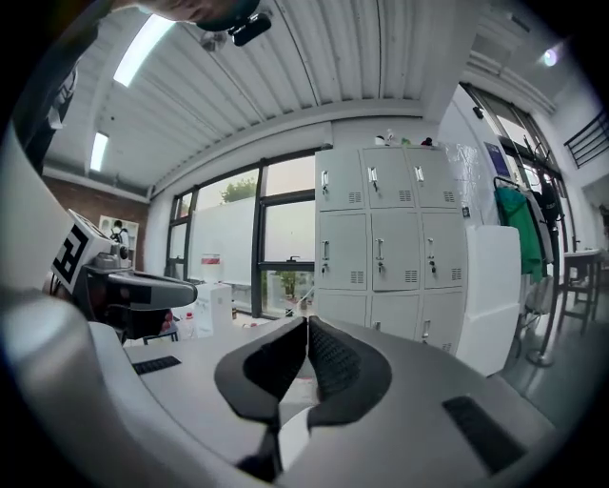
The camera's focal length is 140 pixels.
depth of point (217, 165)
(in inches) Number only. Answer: 83.4
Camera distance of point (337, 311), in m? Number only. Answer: 0.774
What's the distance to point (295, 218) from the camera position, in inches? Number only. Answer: 69.6
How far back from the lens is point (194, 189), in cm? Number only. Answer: 258.3
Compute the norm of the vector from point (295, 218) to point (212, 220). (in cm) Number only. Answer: 161.1
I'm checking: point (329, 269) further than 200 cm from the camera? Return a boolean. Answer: False
